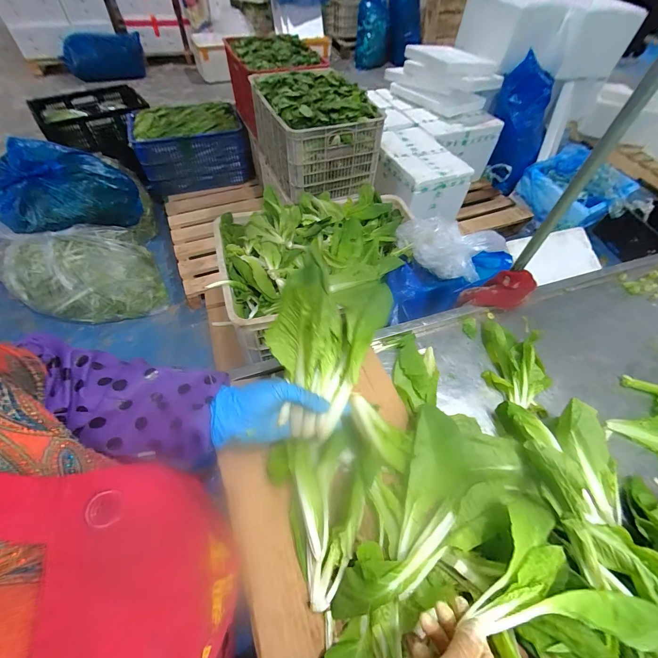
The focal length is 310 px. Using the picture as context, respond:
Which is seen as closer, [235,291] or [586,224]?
[235,291]

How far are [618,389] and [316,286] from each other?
1.859ft

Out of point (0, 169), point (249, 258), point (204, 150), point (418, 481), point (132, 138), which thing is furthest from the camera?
point (204, 150)

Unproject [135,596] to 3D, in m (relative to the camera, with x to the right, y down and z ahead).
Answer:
(-0.112, 0.155, 0.179)

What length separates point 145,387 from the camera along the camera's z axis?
0.318 m

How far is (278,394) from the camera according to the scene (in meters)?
0.343

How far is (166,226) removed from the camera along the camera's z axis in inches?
66.26

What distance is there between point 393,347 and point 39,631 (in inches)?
19.53

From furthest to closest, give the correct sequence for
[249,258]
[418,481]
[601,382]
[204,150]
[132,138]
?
[204,150] > [132,138] > [249,258] > [601,382] > [418,481]

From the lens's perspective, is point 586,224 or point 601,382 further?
point 586,224

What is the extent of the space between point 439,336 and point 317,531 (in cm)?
37.5

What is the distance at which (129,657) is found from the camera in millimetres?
165

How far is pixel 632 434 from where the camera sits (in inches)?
18.52

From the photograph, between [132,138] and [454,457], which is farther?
[132,138]

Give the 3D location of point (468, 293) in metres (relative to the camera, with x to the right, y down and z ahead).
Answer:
(0.282, -0.072, 0.629)

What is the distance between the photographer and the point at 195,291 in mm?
1433

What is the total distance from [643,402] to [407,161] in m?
1.384

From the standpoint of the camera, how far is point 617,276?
661 mm

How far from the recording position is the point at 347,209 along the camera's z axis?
0.914 m

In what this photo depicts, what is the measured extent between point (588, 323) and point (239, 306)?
77.4 cm

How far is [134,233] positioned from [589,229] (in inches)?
101.37

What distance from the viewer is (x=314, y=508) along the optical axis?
0.384 meters

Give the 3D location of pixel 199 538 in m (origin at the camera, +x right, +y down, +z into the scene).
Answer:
(-0.101, 0.162, 0.241)
